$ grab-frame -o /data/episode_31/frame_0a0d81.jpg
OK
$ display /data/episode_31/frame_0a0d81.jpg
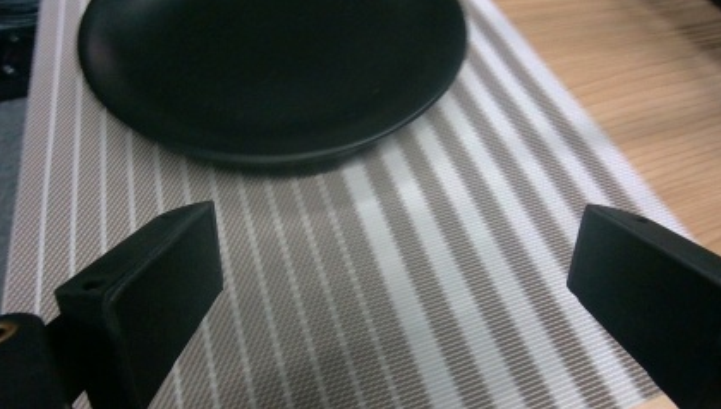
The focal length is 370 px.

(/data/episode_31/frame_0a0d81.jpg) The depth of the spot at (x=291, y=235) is 17.3 cm.
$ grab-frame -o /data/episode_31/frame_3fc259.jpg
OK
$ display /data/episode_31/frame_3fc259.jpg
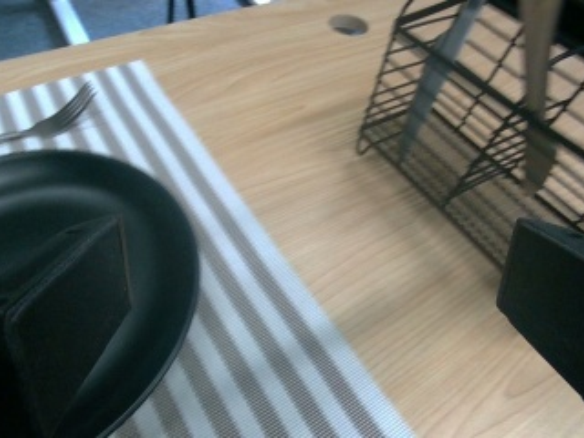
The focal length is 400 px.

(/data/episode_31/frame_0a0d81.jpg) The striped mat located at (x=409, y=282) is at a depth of 16.3 cm.
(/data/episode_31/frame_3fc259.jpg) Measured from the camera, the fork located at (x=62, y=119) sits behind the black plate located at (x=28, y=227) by 6.8 cm.
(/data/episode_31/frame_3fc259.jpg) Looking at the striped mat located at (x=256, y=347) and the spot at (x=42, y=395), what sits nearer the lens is the spot at (x=42, y=395).
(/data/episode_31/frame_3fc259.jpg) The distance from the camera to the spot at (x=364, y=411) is 23.0 cm.
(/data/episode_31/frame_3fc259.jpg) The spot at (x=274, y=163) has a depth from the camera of 33.7 cm.
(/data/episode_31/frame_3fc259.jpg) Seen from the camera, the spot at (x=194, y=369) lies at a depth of 23.2 cm.
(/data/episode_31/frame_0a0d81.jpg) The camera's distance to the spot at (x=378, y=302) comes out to 15.9 cm.
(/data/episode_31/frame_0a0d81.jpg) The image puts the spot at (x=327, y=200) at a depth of 18.3 cm.
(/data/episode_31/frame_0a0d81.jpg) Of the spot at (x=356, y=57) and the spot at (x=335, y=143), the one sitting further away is the spot at (x=356, y=57).
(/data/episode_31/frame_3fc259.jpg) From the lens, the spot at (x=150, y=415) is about 21.5 cm away.
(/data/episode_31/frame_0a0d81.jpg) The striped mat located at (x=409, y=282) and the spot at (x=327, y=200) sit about 5.6 cm from each other.
